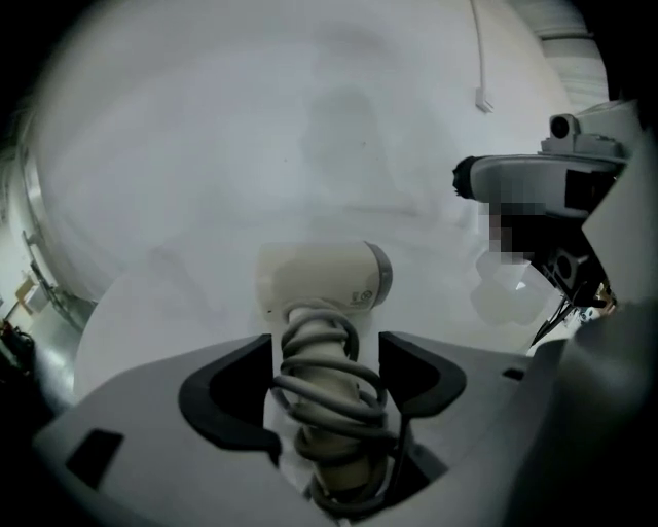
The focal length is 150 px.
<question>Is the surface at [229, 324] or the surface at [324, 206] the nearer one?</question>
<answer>The surface at [229, 324]</answer>
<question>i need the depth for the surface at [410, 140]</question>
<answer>Roughly 16.5 inches</answer>
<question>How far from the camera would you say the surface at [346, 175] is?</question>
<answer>Roughly 18.6 inches</answer>
